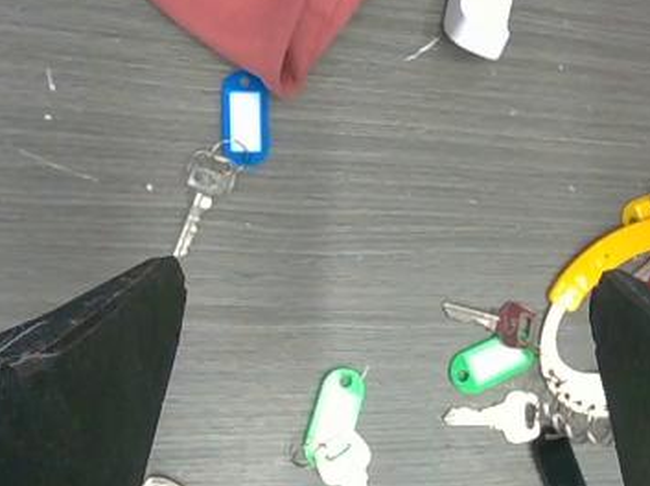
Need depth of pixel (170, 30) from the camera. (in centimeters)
About 35.5 cm.
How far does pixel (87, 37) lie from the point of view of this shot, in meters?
Its depth is about 0.347 m.
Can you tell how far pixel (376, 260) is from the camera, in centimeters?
It's about 36.7 cm away.
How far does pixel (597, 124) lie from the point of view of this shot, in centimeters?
I'd say 39.7 cm.
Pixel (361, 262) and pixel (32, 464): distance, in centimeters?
~27.8 cm
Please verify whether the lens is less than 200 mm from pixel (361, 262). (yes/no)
no
